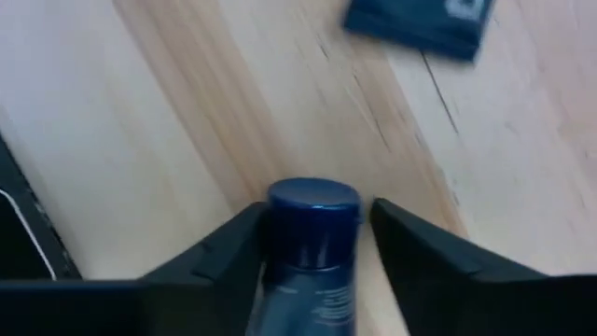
distance camera the blue tube near (310, 246)
approximately 0.082m
Can you estimate how far the surface at (332, 20) is from the blue tube near (310, 246)?
approximately 0.065m
How long would a straight line from the surface at (157, 247) to the surface at (156, 161) be?
approximately 0.029m
Estimate depth: the surface at (156, 161).
approximately 0.096m
